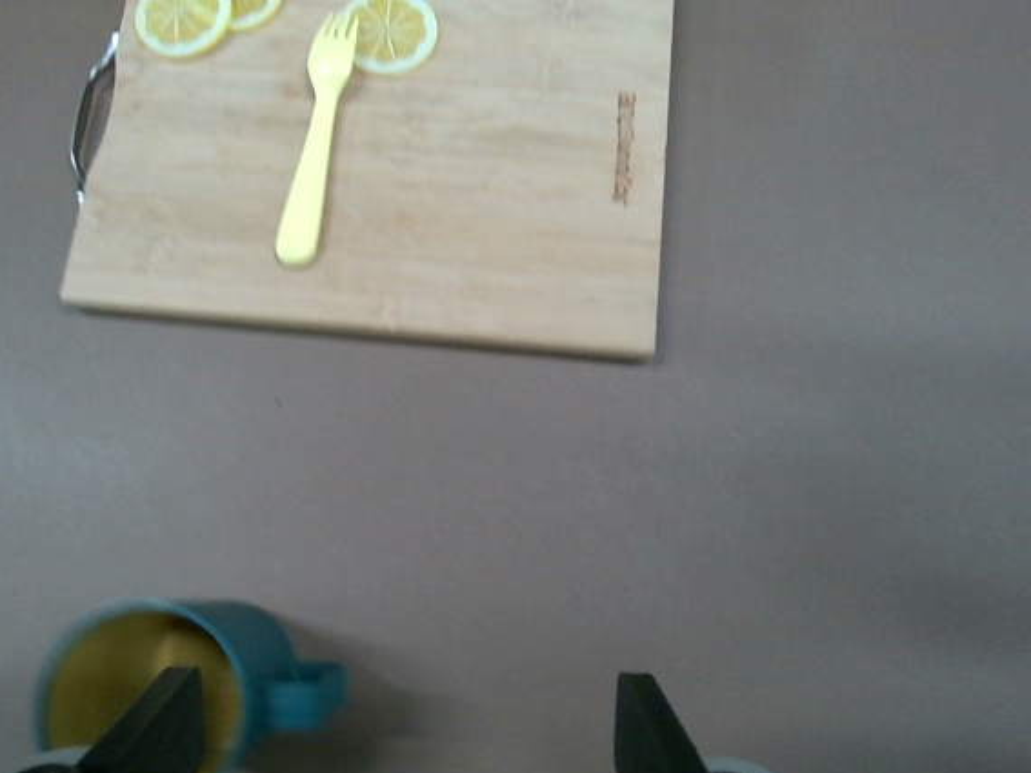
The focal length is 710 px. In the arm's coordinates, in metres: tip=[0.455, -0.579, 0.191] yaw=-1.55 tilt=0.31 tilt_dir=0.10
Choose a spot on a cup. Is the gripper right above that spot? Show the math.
Cup: at (104, 662)
Spot straight below the gripper: (446, 652)
Offset right in the image ≈ -0.140 m
Offset up in the image ≈ 0.002 m
Image right, in the arm's axes = (cos(yaw), sin(yaw)) = (cos(-1.55), sin(-1.55)) = (0.021, -1.000)
Image up, in the arm's axes = (-sin(yaw), cos(yaw)) = (1.000, 0.021)
Move = offset right × image right + offset up × image up = -0.140 × (0.021, -1.000) + 0.002 × (1.000, 0.021) = (-0.001, 0.140) m
Target = tip + move = (0.455, -0.579) + (-0.001, 0.140) = (0.454, -0.439) m
Distance to move = √((-0.001)² + 0.140²) = 0.140 m
Lined up (within 0.02 m)? 0.140 ≥ 0.02, so no
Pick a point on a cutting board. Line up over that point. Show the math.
Cutting board: at (495, 213)
Spot straight below the gripper: (446, 652)
Offset right in the image ≈ 0.031 m
Offset up in the image ≈ 0.233 m
Image right, in the arm's axes = (cos(yaw), sin(yaw)) = (cos(-1.55), sin(-1.55)) = (0.021, -1.000)
Image up, in the arm's axes = (-sin(yaw), cos(yaw)) = (1.000, 0.021)
Move = offset right × image right + offset up × image up = 0.031 × (0.021, -1.000) + 0.233 × (1.000, 0.021) = (0.234, -0.026) m
Target = tip + move = (0.455, -0.579) + (0.234, -0.026) = (0.689, -0.605) m
Distance to move = √(0.234² + (-0.026)²) = 0.235 m
Lined up already (within 0.02 m)? 0.235 ≥ 0.02, so no
